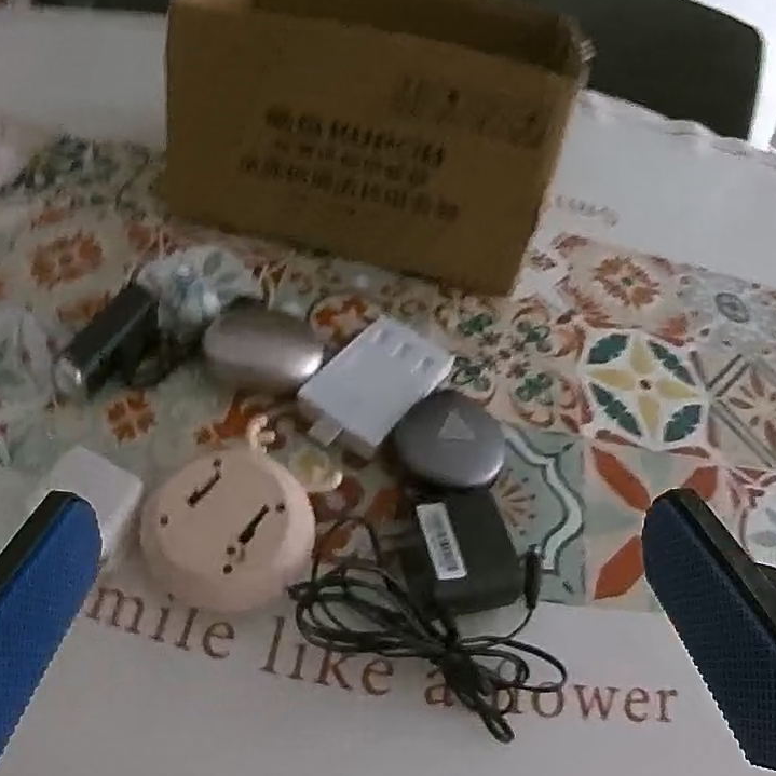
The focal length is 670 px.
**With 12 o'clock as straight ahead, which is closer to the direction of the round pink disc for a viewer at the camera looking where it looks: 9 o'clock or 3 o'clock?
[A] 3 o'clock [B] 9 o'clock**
B

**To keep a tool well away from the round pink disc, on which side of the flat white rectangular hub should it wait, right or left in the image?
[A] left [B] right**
B

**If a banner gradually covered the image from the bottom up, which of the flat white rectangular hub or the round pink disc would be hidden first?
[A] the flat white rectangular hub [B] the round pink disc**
B

